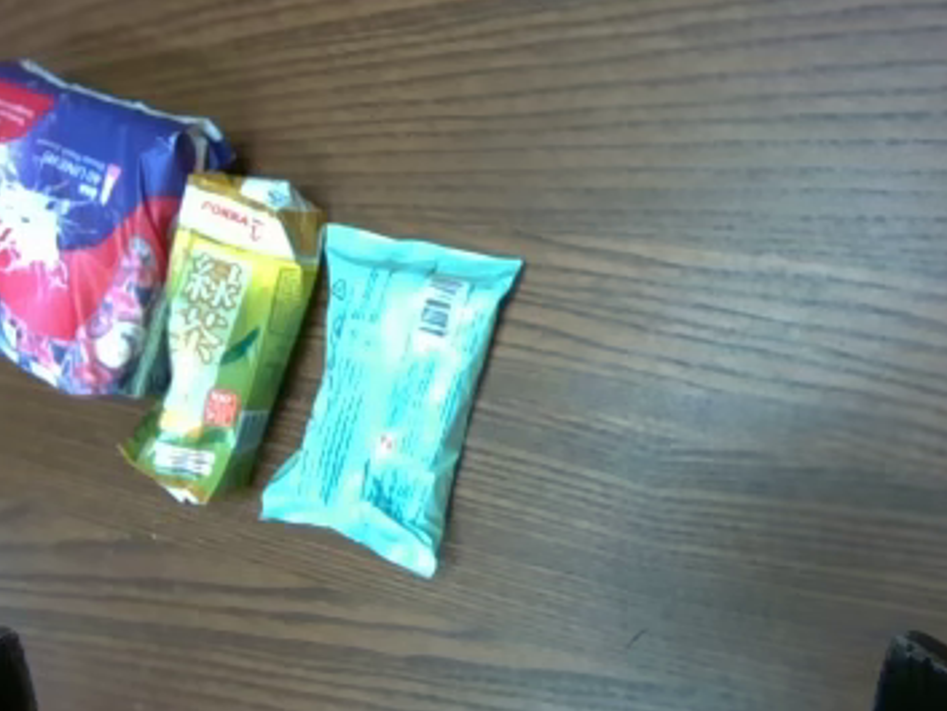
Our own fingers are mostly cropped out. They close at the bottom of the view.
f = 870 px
how far do I still have to push forward to be even with the barcode located at [446, 285]
Use metres. No need to be exact.
=> 0.26
